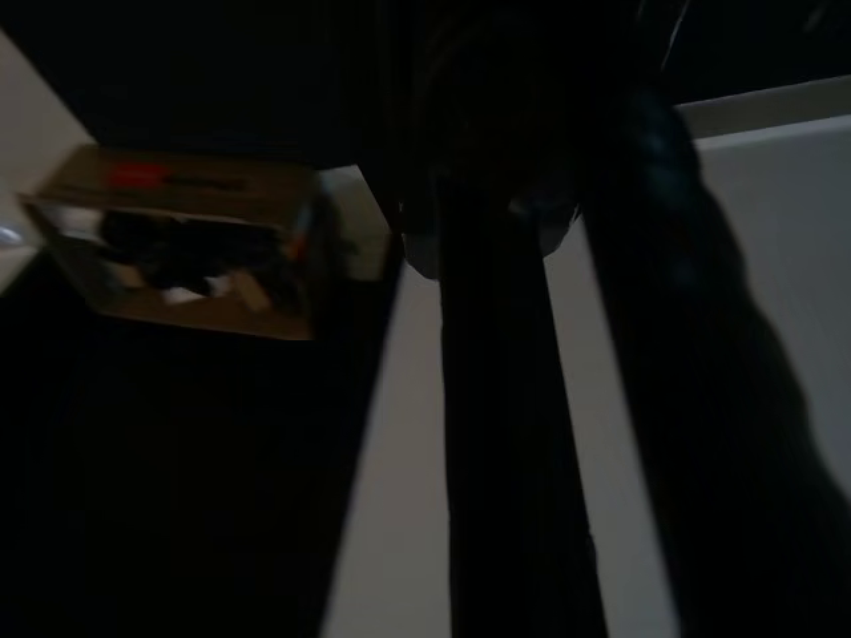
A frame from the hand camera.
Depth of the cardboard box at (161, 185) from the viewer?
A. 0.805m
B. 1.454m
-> A
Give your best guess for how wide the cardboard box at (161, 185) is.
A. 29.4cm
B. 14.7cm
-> A
